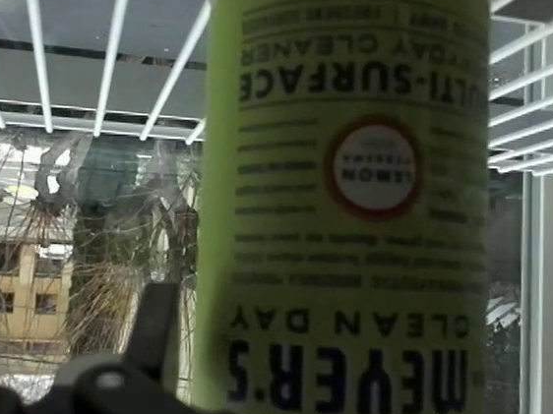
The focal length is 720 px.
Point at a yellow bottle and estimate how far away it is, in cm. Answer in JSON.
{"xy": [355, 170], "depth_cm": 14.3}
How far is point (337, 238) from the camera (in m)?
0.142
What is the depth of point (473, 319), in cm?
15.0
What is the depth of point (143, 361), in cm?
12.4
